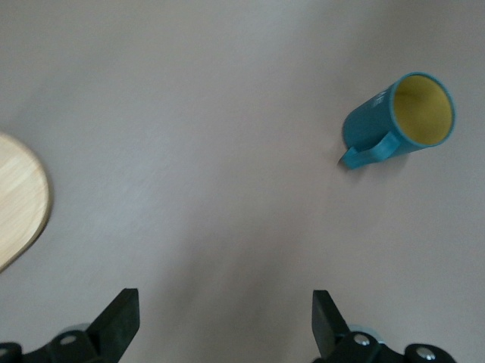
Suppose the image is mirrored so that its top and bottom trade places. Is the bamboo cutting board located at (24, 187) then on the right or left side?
left

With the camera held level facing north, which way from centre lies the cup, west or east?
east

